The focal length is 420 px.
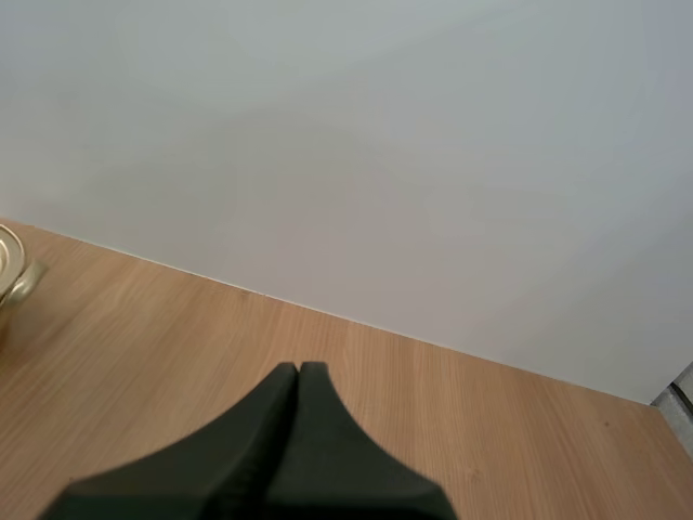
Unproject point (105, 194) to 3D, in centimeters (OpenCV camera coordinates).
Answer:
(-27.4, -7.9, 46.8)

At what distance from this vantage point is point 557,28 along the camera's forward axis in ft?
1.107

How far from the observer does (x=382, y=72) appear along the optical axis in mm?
369

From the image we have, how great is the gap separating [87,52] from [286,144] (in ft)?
0.663

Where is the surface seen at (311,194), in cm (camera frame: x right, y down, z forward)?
(-3.9, -7.3, 43.7)

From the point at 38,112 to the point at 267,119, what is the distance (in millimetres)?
243

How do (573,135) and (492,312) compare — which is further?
(492,312)

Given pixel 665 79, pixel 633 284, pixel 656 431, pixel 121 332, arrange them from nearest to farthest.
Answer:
pixel 665 79, pixel 121 332, pixel 633 284, pixel 656 431

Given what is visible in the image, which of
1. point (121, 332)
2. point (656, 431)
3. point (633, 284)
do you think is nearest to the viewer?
point (121, 332)

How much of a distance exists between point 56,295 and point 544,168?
500 mm

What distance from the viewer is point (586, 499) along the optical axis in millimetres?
392

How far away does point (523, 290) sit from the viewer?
468 mm

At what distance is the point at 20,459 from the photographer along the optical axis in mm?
294

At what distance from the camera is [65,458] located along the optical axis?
302 mm

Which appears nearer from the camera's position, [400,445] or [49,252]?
[400,445]

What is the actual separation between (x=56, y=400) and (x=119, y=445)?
0.224 feet

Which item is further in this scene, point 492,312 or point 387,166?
point 492,312

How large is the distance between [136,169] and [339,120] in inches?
8.95

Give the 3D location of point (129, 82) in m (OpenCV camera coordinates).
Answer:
(-0.211, -0.175, 0.400)

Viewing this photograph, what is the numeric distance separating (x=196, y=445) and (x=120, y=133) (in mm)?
450

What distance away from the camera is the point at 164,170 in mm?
444

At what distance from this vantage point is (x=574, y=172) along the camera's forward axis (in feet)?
1.293

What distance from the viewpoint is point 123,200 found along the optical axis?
47.0 centimetres
